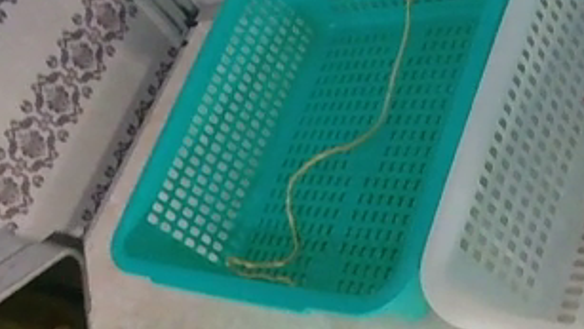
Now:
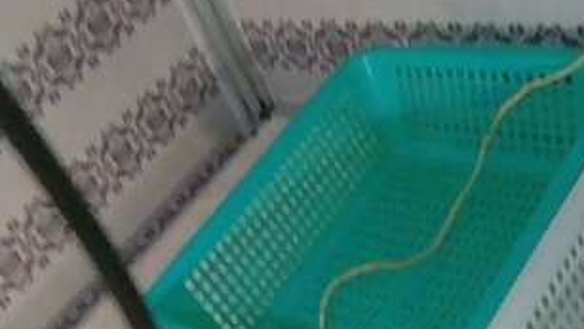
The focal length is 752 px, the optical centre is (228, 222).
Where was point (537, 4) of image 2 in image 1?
out of view
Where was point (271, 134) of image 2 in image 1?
[199, 40]
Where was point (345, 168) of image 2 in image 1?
[278, 59]
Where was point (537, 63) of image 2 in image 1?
out of view
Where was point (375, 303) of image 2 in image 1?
[338, 187]
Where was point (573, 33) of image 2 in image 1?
out of view
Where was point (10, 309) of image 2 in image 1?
out of view
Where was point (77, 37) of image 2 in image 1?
out of view
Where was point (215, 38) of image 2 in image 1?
out of view
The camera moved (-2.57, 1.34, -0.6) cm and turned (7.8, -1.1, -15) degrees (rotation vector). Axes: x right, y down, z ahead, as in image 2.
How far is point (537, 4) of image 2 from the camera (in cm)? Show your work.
Same point in image 1: out of view, so can't triangulate
Depth: about 61.8 cm
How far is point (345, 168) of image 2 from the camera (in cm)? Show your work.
Same point in image 1: (278, 59)
Lens distortion: small
Without the rotation = (278, 59) rotated by (-7.8, 1.1, 15) degrees = (318, 182)
Disparity in x = 318 - 345 = -27 px
Pixels from centre = 318 - 228 = 90 px
Depth = (focal length * move right - pixels from centre * move ahead) / disparity = (752 * (-2.57) - 90 * (-0.6)) / (-27) = (-1932.64 - (-54)) / (-27) = -1878.64 / (-27) = 69.6 cm
